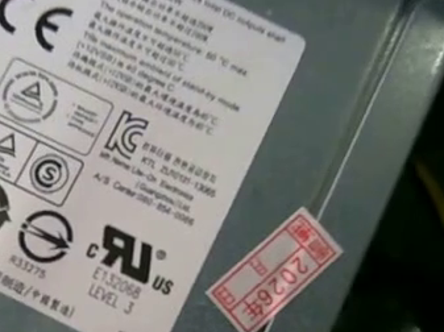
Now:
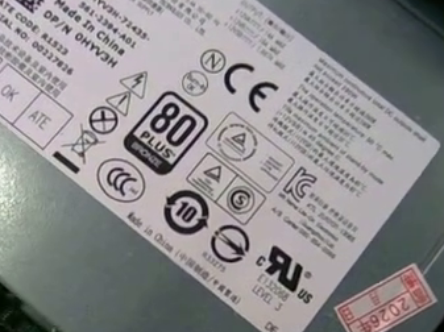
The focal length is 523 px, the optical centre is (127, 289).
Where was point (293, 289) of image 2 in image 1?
[144, 279]
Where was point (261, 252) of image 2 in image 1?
[91, 238]
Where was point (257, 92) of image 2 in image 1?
[45, 24]
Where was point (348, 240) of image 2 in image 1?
[207, 195]
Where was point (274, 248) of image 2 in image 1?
[108, 228]
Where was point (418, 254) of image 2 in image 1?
[306, 194]
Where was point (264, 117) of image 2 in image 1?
[60, 56]
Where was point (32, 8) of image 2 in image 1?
out of view
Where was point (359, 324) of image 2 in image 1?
[244, 307]
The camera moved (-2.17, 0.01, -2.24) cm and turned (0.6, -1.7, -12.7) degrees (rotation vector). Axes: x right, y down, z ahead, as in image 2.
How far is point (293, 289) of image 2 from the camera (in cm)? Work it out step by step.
Same point in image 1: (144, 279)
Lens distortion: small
Corrected for the turn = (144, 279) rotated by (-0.6, 1.7, 12.7) degrees = (161, 290)
Parallax in x = 161 − 293 = -132 px
Pixels from centre = 161 − 127 = 34 px
Depth = (focal length × move right − pixels from centre × move ahead) / parallax = (523 × (-2.17) − 34 × (-2.24)) / (-132) = (-1134.91 − (-76.16)) / (-132) = -1058.75 / (-132) = 8.0 cm
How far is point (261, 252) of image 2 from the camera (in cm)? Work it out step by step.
Same point in image 1: (91, 238)
Lens distortion: small
Corrected for the turn = (91, 238) rotated by (-0.6, 1.7, 12.7) degrees = (118, 239)
Parallax in x = 118 − 261 = -143 px
Pixels from centre = 118 − 127 = -9 px
Depth = (focal length × move right − pixels from centre × move ahead) / parallax = (523 × (-2.17) − (-9) × (-2.24)) / (-143) = (-1134.91 − 20.16) / (-143) = -1155.07 / (-143) = 8.1 cm
